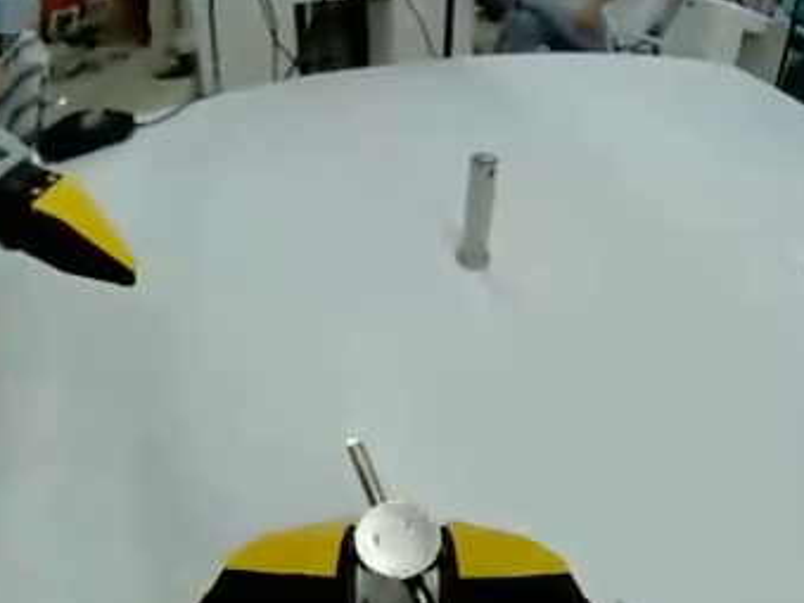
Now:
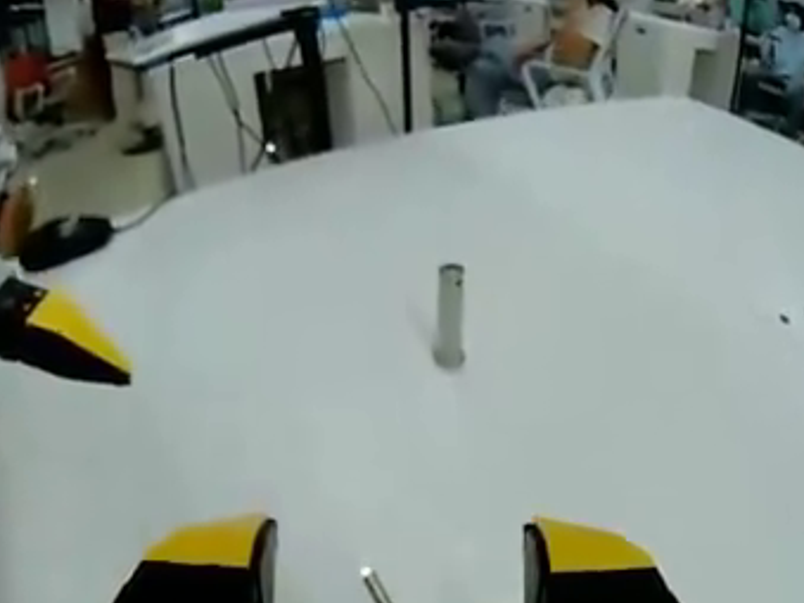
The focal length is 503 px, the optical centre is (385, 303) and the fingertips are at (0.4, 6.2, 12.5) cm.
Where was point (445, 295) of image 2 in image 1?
[476, 185]
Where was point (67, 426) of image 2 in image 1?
[64, 311]
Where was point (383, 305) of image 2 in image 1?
[407, 203]
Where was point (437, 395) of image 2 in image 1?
[455, 292]
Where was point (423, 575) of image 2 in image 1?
[415, 467]
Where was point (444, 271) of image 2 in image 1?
[477, 160]
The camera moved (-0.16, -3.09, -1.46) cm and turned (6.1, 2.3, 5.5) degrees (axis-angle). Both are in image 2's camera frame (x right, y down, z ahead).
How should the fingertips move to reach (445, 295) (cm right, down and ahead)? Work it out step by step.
Same point in image 1: (476, 185)
Lens distortion: small
With the camera's turn undone = (476, 185) rotated by (-6.1, -2.3, -5.5) degrees = (445, 234)
Parallax in y = 234 - 295 = -61 px
Pixels from centre = 234 - 303 = -69 px
Depth = (focal length * move down - pixels from centre * move ahead) / parallax = (503 * (-3.09) - (-69) * (-1.46)) / (-61) = (-1554.27 - 100.74) / (-61) = -1655.01 / (-61) = 27.1 cm
Right of the camera = (x - centre x) * depth / focal length = (445 - 385) * 27.1 / 503 = 3.2 cm
Down from the camera = (y - centre y) * depth / focal length = (295 - 303) * 27.1 / 503 = -0.4 cm
Offset = (right, down, depth) - fingertips = (3.2, -0.4, 27.1) - (0.4, 6.2, 12.5) = (2.8, -6.6, 14.6) cm
Is that point where the fingertips would close? no
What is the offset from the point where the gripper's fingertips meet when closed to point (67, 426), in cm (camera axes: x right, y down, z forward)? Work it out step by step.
Same point in image 1: (64, 311)
Lens distortion: too large to triangulate
Estimated depth: about 26.0 cm
Right of the camera: about -19.7 cm
Down from the camera: about 7.6 cm
Offset = (right, down, depth) - fingertips = (-19.7, 7.6, 26.0) - (0.4, 6.2, 12.5) = (-20.1, 1.4, 13.5) cm
Is that point where the fingertips would close? no
